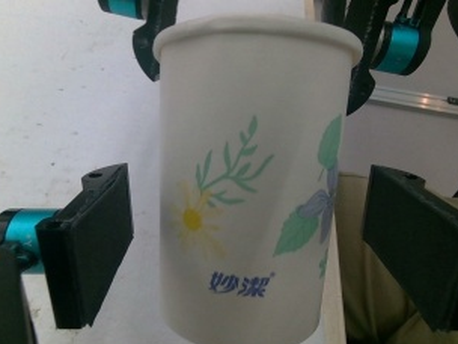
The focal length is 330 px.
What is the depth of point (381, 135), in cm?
117.2
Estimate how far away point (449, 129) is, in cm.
119.4
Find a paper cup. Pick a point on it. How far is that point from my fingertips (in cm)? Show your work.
Where the fingertips would meet: pixel (248, 199), depth ≈ 11.2 cm
Paper cup: pixel (256, 70), depth ≈ 7.9 cm
Forward = object depth - fingertip depth = 7.9 - 11.2 = -3.3 cm
Right of the fingertips ≈ -0.1 cm
Down from the fingertips ≈ -3.3 cm
Total distance = √(forward² + right² + down²) = √((-3.3)² + (-0.1)² + (-3.3)²) = 4.7 cm
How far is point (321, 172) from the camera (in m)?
0.088
